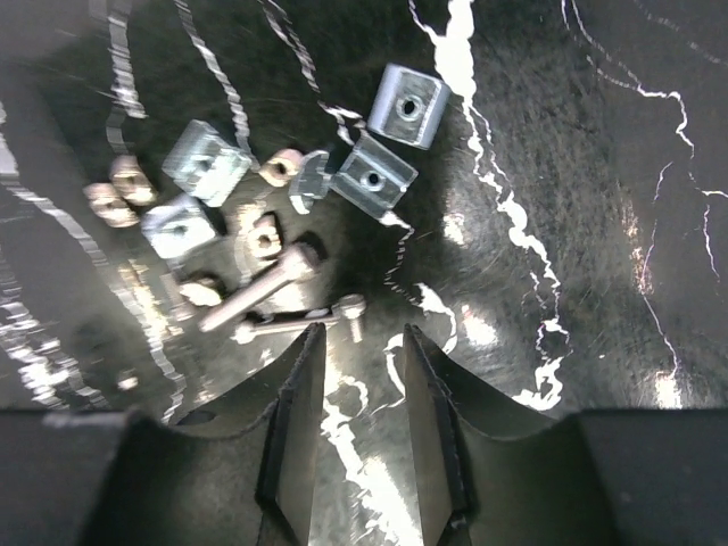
Question: How far apart are the jaw tips and the square nut at (411, 101)?
Answer: It measures 75mm.

